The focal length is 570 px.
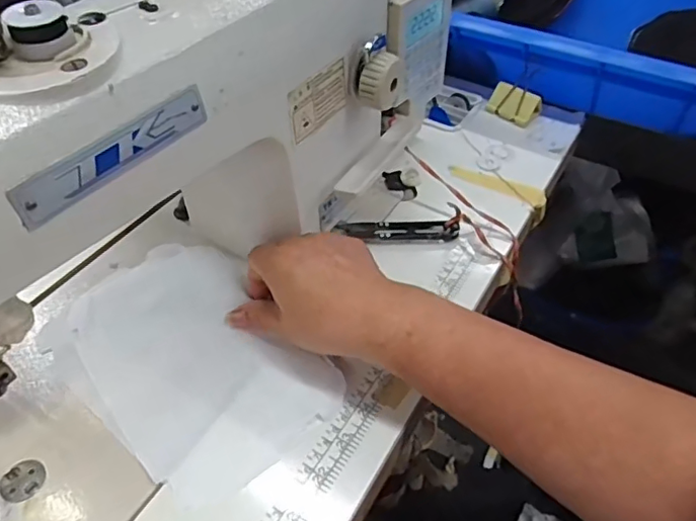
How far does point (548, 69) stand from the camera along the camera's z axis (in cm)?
58.6

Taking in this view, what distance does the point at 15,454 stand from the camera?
36.8cm

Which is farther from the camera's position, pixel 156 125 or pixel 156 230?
pixel 156 230

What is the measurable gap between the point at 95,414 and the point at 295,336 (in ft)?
0.451

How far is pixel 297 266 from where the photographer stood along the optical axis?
37.9 centimetres

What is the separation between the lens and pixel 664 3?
2.420 feet

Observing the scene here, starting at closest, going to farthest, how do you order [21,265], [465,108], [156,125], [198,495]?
[21,265], [156,125], [198,495], [465,108]

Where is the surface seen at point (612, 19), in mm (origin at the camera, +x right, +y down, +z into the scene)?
(361, -329, 752)

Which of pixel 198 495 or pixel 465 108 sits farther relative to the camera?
pixel 465 108

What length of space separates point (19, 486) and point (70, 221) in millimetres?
189

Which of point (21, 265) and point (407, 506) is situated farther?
point (407, 506)

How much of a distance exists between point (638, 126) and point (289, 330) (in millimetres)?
462

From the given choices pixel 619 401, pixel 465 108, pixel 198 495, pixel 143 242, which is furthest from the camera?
pixel 465 108

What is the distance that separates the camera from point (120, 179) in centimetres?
28.0

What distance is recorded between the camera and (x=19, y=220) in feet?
0.809

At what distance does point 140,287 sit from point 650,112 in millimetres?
525

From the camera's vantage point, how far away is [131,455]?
0.365 metres

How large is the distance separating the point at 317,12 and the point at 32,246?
8.56 inches

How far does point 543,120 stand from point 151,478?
49.0cm

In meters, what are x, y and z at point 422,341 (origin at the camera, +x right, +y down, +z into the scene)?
(0.044, 0.047, 0.337)

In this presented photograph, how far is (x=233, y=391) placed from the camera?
39.3 cm

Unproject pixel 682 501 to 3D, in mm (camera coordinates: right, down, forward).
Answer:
(166, 119, 286)

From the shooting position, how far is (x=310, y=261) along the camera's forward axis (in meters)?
0.381
